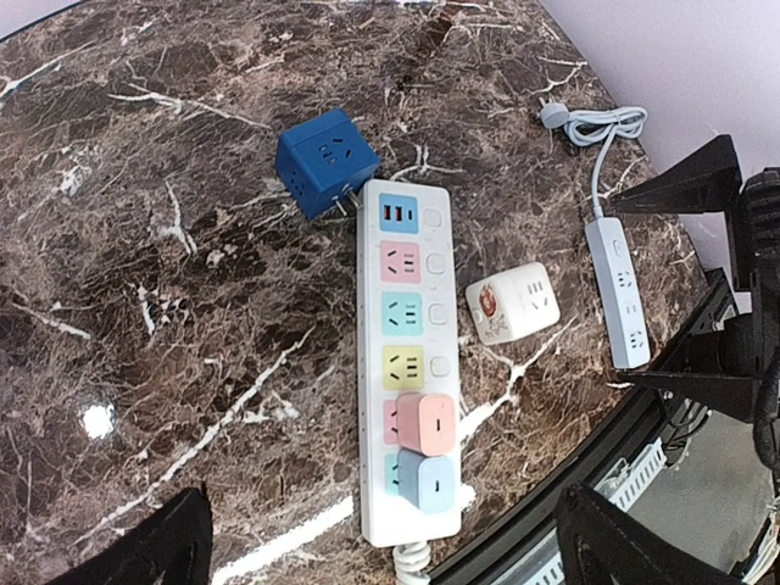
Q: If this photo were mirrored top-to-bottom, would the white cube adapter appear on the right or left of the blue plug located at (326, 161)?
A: right
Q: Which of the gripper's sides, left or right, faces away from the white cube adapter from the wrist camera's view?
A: left
